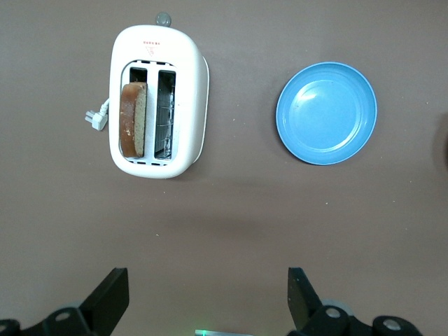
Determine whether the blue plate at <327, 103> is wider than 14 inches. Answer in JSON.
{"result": false}
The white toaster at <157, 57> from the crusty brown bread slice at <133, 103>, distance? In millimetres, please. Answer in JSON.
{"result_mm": 84}
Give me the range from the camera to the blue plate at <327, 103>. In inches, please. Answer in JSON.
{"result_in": 21.2}
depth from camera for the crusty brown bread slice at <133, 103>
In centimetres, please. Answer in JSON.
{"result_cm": 34.7}
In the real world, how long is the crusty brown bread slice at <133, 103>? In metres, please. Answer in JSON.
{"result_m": 0.102}
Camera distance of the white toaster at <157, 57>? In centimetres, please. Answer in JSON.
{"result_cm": 38.1}
